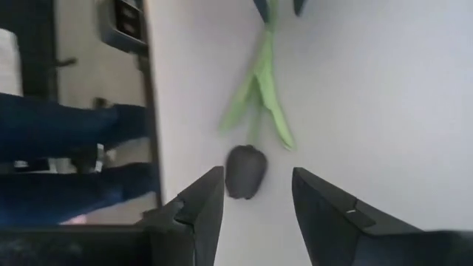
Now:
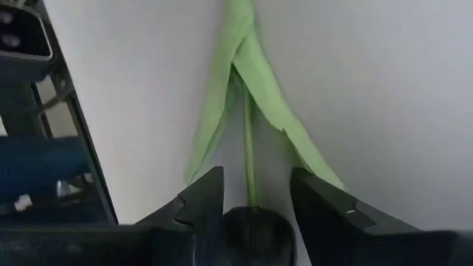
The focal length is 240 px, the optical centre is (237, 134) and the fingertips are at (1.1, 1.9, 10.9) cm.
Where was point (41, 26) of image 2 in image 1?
[140, 20]
